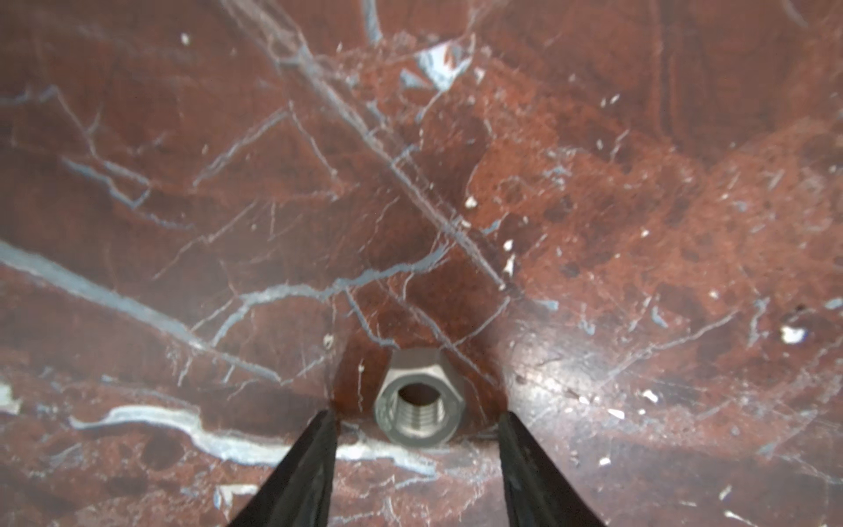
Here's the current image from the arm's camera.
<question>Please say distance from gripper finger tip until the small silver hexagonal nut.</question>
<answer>Approximately 9 millimeters.</answer>
